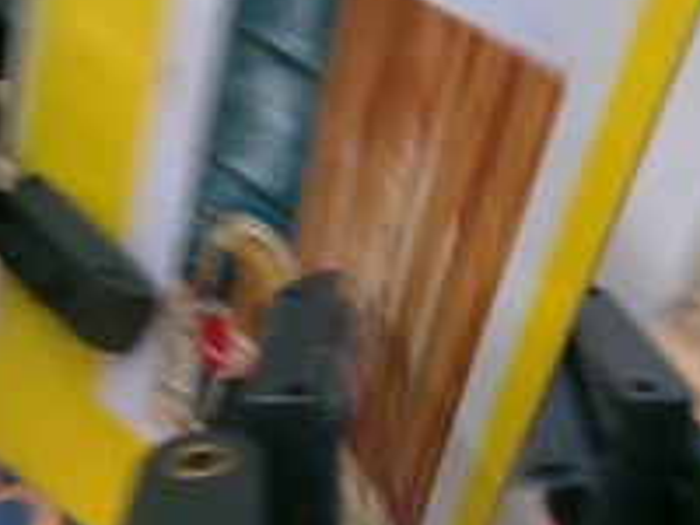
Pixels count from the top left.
Pixel (481,239) is at a depth of 0.10 m.
From pixel (481,239) to pixel (218,96) it is 0.06 m.
In the comparison between pixel (642,442) and pixel (110,78), the closer to the camera is pixel (642,442).
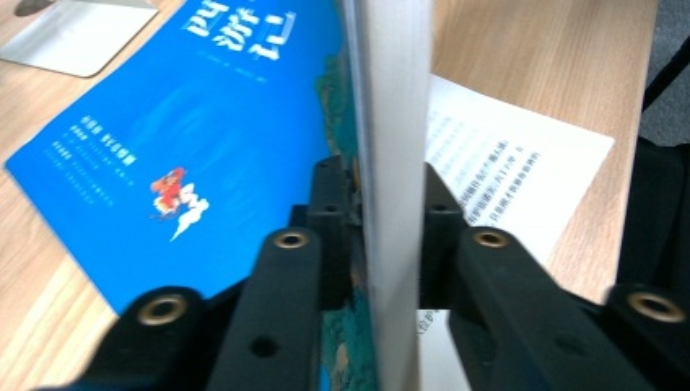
Pixel (645,207) is at a depth of 0.23 m.
From pixel (645,207) to pixel (532,64) it is 0.13 m.
In the comparison between pixel (532,64) and pixel (668,31), the closer to the camera is pixel (532,64).
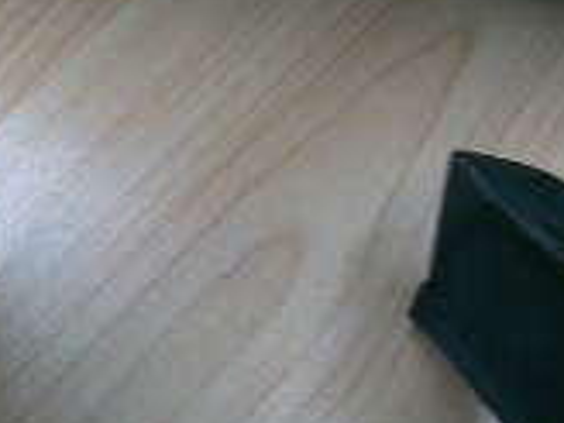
Pixel (534,91) is at a depth of 0.13 m.
From pixel (331,122) to pixel (211,359) it is 0.04 m.
